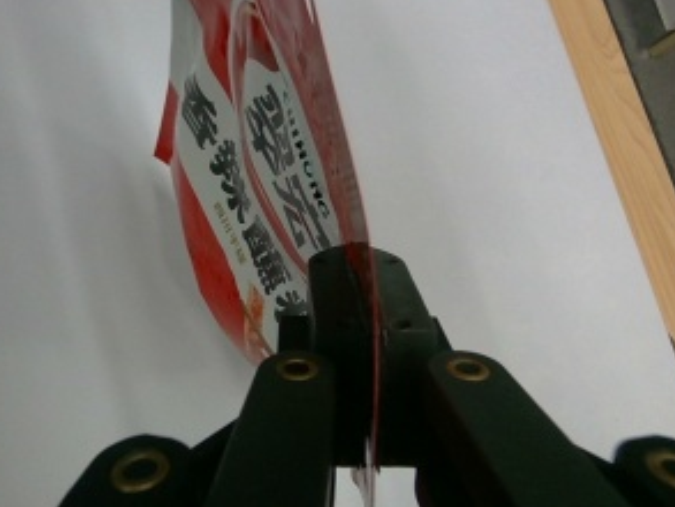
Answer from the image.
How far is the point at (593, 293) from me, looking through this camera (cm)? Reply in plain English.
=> The depth at the point at (593, 293) is 37.3 centimetres.
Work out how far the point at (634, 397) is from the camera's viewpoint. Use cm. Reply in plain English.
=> The estimated depth of the point at (634, 397) from the camera is 36.8 centimetres.
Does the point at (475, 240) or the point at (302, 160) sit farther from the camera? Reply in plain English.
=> For the point at (475, 240) versus the point at (302, 160), the deeper object is the point at (475, 240).
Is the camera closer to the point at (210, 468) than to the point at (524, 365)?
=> yes
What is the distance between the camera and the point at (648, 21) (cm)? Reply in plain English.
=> The point at (648, 21) lies at roughly 134.2 centimetres from the camera.
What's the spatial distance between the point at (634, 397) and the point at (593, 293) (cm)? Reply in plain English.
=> The actual distance between the point at (634, 397) and the point at (593, 293) is close to 7.8 centimetres.
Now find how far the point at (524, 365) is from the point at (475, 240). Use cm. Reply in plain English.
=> The distance of the point at (475, 240) from the point at (524, 365) is about 8.9 centimetres.
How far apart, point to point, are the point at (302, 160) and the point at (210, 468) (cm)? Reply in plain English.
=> A straight line from the point at (302, 160) to the point at (210, 468) would be 7.0 centimetres long.
